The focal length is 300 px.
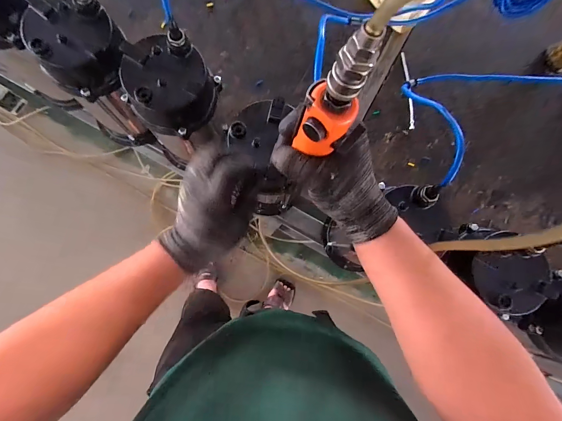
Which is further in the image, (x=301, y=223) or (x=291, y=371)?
(x=301, y=223)

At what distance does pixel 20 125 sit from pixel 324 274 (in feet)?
5.021

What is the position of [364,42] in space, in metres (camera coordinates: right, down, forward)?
(0.044, -0.090, 0.158)

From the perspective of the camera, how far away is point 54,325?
0.261 meters

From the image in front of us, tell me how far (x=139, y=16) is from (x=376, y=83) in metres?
0.558

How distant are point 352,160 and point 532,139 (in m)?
0.635

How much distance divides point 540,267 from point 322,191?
337 mm

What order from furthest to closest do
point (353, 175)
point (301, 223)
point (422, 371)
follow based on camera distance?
point (301, 223) → point (422, 371) → point (353, 175)

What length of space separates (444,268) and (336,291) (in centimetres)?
100.8

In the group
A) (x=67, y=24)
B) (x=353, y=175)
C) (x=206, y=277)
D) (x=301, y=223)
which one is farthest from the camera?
(x=206, y=277)

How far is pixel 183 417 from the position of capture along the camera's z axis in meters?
0.243

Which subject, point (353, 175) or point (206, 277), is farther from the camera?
point (206, 277)

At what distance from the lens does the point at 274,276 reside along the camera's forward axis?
1362 mm

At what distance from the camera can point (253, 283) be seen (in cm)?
134.6

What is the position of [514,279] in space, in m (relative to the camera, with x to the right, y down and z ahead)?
(0.307, 0.091, 0.390)

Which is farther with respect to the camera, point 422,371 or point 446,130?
point 446,130

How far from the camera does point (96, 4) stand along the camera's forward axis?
1.289 feet

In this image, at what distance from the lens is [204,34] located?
0.668m

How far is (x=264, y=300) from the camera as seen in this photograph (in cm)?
134.0

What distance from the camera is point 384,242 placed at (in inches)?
11.47

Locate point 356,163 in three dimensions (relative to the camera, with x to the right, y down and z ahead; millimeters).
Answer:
(69, -43, 272)

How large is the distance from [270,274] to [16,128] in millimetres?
1309

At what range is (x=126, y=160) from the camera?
1.393 meters
